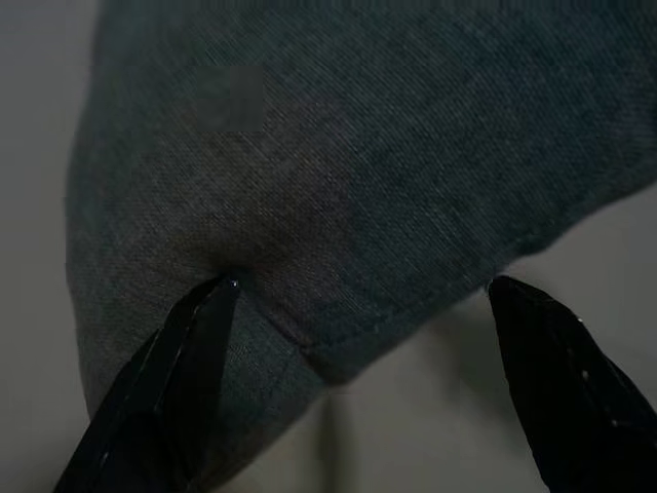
What distance separates the spot at pixel (285, 290) from the camera in mm? Format: JSON -> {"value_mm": 101}
What depth would a depth sensor at the camera report for the spot at pixel (321, 87) in mm? Format: JSON -> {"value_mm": 83}
camera to the spot at pixel (150, 211) distance pls
Use mm. Format: JSON -> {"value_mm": 101}
What's the distance from my viewpoint to the spot at pixel (479, 164) in mm? Format: JSON -> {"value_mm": 82}
